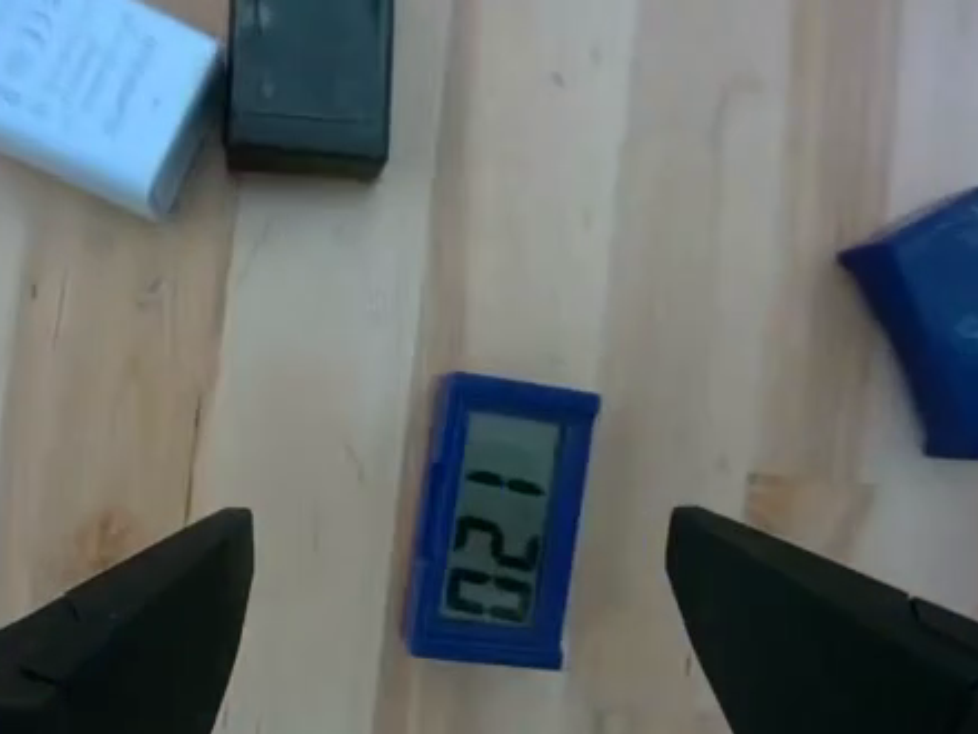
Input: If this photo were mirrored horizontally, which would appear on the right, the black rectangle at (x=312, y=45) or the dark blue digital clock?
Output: the black rectangle
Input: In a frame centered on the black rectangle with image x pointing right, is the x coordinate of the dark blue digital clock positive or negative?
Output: positive
